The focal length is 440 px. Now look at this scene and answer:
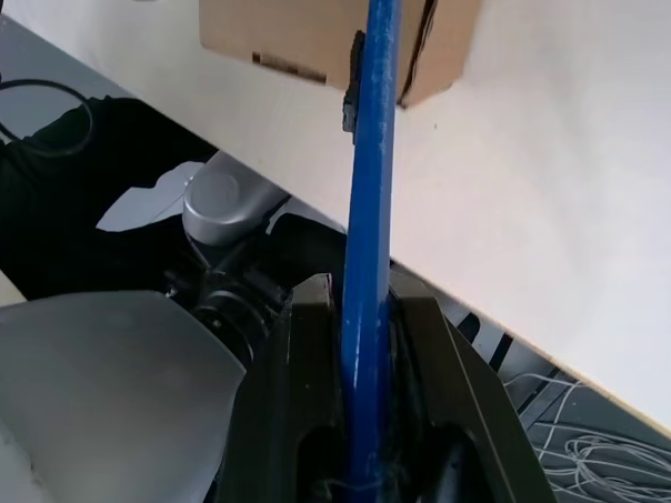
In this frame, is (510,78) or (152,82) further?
(152,82)

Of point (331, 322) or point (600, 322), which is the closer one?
point (331, 322)

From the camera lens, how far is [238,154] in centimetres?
28.5

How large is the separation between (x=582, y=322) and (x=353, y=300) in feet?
0.61

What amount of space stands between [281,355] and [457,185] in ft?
0.58

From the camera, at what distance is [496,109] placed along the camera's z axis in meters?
0.20

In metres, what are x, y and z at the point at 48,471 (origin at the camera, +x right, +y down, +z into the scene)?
(-0.139, 0.107, 0.209)

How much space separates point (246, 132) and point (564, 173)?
0.18 meters

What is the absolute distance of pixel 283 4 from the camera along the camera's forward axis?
15.3 cm

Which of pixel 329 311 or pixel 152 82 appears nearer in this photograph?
pixel 329 311

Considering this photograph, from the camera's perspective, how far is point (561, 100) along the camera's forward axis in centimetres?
18.3

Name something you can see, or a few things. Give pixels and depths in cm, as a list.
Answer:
- box [298, 26]: 15.3 cm
- cutter [368, 191]: 7.4 cm

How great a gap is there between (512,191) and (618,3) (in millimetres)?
82

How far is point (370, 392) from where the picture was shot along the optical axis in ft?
0.21

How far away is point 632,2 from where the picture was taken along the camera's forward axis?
15.8 cm

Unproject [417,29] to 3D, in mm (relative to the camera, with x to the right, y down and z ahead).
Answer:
(25, -68, 134)

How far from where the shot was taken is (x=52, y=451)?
0.707 ft

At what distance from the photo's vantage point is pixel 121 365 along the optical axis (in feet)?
0.89
